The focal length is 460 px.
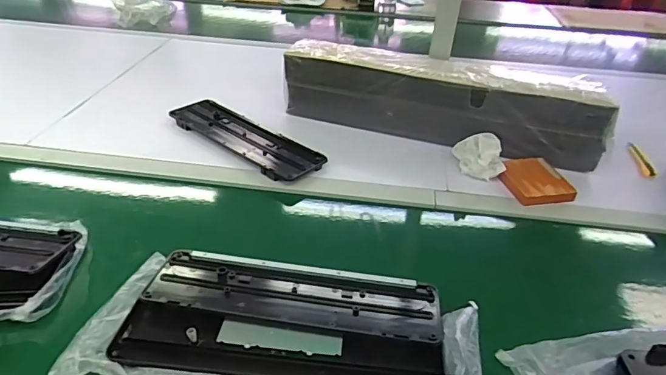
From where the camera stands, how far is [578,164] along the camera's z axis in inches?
33.27

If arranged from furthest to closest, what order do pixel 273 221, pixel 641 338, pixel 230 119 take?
1. pixel 273 221
2. pixel 230 119
3. pixel 641 338

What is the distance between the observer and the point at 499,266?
1121 millimetres

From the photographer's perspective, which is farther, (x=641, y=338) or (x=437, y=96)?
(x=437, y=96)

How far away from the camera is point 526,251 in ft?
3.37

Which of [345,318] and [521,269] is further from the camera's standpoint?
[521,269]

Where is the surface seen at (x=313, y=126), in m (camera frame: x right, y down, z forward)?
(-0.042, -0.134, 1.006)

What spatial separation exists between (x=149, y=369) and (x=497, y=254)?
0.88m

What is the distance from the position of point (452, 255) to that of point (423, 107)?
0.53m

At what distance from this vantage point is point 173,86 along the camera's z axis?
1374mm

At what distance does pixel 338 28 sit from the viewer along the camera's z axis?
6.022 ft

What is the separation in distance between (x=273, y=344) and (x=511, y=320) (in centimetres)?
83.1

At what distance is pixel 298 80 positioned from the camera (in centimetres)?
94.9

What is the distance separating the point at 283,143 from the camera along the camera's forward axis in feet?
2.84

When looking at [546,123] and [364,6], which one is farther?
[364,6]

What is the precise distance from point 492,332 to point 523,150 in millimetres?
565

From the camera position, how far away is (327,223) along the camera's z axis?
1.50 metres

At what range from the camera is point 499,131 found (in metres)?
0.92

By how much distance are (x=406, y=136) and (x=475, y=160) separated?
0.555 feet

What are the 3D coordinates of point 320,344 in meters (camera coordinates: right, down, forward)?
(-0.014, 0.178, 0.522)

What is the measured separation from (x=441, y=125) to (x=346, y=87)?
20.7 cm

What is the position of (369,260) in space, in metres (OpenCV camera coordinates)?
(0.118, 0.238, 1.494)

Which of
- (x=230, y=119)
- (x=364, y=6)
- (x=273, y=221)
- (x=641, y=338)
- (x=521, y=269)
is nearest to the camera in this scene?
(x=641, y=338)
